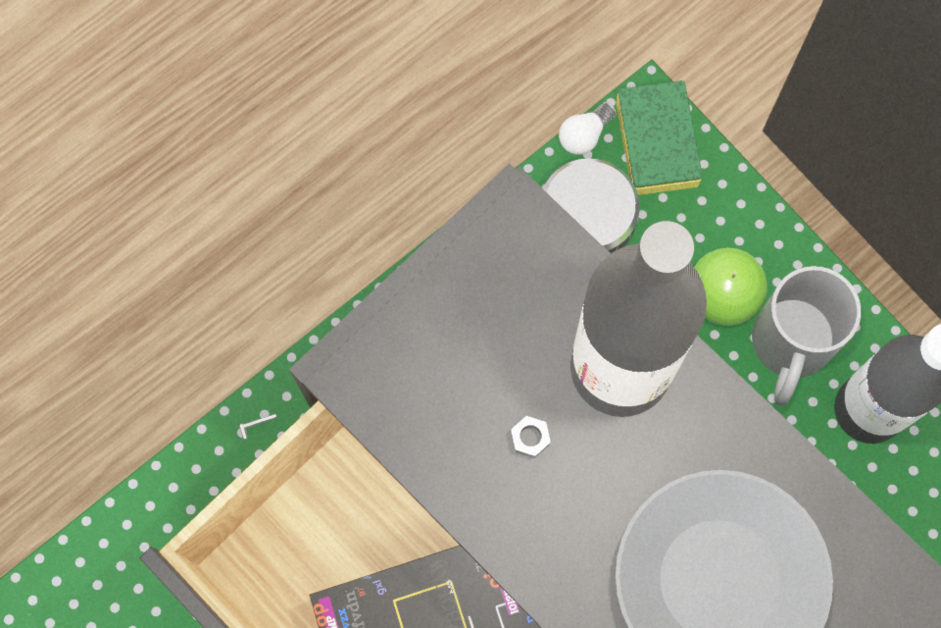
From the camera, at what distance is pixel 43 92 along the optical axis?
2142mm

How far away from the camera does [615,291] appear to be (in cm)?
94.1

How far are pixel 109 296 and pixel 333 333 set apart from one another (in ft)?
3.21

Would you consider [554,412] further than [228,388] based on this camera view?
No

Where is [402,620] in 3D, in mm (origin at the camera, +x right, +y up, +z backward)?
(-53, -239, -1211)

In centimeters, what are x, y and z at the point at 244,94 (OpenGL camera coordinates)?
(-31.2, 30.2, -213.8)

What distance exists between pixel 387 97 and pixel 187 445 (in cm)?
93.3

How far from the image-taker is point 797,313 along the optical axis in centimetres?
132.7

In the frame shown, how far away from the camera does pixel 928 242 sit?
6.312 feet

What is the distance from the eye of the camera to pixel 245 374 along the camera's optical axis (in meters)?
2.04

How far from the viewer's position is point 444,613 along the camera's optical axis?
3.975ft

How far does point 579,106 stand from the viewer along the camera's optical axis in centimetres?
212.9

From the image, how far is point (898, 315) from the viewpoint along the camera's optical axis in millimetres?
2050

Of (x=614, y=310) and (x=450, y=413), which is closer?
(x=614, y=310)

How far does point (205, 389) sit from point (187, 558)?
83.2 centimetres

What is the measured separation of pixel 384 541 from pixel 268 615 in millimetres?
111

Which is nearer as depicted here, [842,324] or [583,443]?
[583,443]
